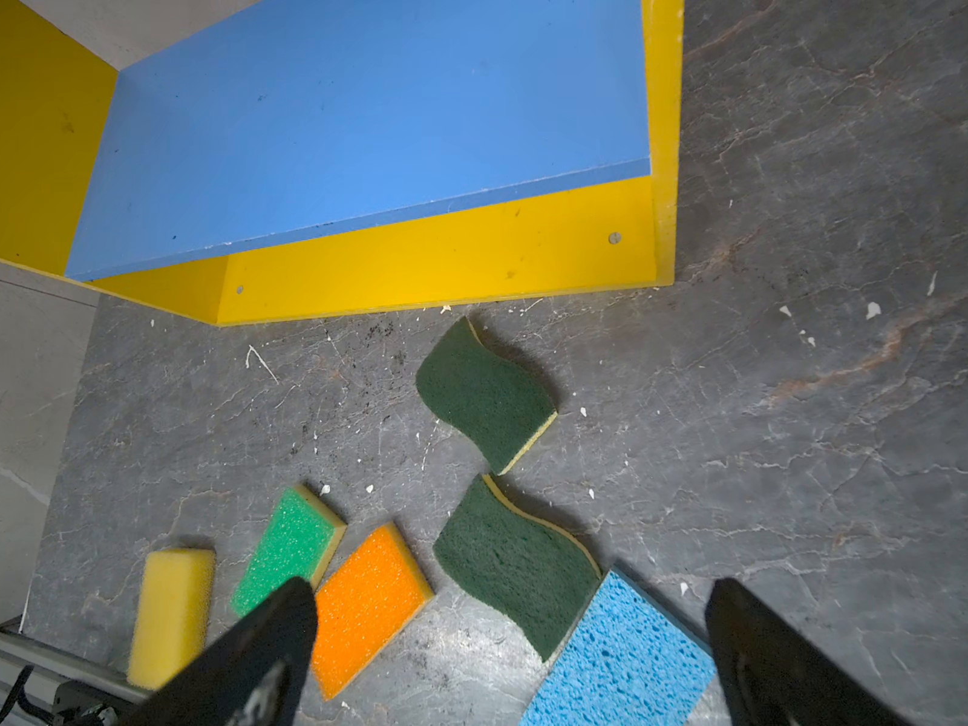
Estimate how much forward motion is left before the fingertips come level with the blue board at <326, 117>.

24.6 centimetres

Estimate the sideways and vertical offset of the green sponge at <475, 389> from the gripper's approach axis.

2.6 centimetres to the left, then 7.5 centimetres down

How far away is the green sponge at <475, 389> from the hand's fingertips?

23.2 centimetres

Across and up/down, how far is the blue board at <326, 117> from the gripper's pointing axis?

11.8 centimetres to the left, then 10.3 centimetres up

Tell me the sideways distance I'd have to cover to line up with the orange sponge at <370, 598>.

11.0 centimetres to the left

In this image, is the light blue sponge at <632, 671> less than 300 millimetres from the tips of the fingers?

yes

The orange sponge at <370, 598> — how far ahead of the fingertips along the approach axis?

15.1 centimetres

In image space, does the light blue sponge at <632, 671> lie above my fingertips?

no

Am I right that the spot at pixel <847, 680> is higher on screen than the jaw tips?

no

